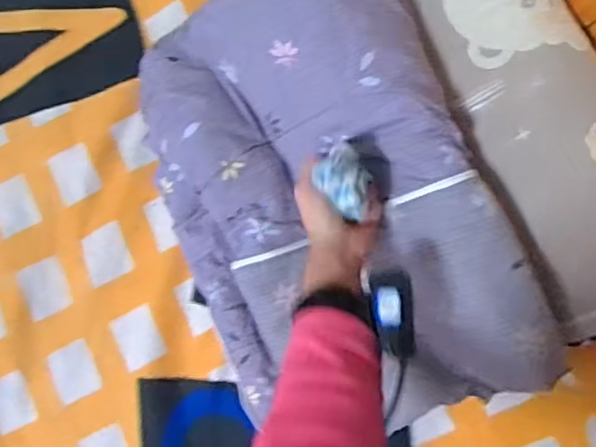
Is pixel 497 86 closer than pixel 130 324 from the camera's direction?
Yes

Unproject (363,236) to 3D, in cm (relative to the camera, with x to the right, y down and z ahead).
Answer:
(6.2, 1.2, 61.7)

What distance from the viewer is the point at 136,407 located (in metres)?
0.783

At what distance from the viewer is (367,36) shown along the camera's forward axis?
2.018ft

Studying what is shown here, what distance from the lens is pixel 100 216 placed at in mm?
791

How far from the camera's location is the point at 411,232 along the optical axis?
24.90 inches

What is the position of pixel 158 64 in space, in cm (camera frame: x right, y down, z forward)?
(-15.9, -18.1, 71.3)

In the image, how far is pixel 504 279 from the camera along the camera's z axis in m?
0.603

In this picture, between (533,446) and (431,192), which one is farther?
(533,446)

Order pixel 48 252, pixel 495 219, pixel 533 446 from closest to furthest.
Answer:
1. pixel 495 219
2. pixel 533 446
3. pixel 48 252

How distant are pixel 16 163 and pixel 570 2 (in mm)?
673

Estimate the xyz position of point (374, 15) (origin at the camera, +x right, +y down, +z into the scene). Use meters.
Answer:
(0.074, -0.201, 0.617)

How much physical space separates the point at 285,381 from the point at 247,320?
21.6cm

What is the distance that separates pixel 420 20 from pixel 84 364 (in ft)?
1.844

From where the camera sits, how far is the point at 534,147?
2.070 feet

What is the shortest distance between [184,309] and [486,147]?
39.3 cm

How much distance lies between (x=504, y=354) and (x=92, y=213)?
50.1cm

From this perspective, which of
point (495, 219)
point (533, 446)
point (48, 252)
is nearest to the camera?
point (495, 219)

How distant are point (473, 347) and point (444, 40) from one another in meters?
0.307

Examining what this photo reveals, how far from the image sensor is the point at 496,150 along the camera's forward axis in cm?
64.1

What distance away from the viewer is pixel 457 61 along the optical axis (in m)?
0.656

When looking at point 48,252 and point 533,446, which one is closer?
point 533,446

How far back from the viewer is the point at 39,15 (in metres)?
0.794
